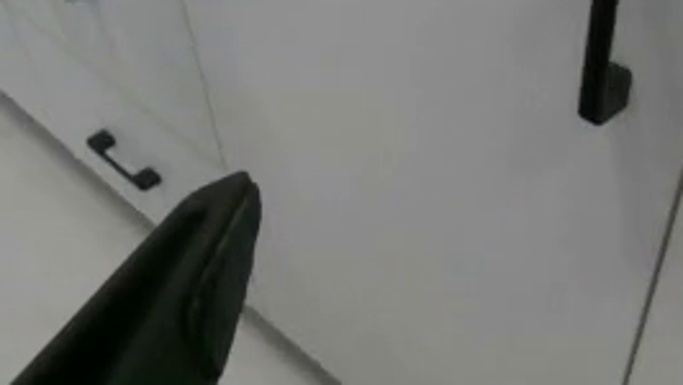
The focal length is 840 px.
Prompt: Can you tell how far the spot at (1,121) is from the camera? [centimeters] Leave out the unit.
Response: 127.2

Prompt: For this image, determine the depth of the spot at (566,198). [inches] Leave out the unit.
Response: 15.6

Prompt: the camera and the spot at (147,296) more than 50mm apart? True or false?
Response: True.

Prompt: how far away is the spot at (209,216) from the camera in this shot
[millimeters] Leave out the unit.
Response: 117

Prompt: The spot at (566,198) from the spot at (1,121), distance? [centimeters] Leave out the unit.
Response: 104.5

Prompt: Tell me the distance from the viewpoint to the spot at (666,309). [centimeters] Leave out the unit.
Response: 37.9

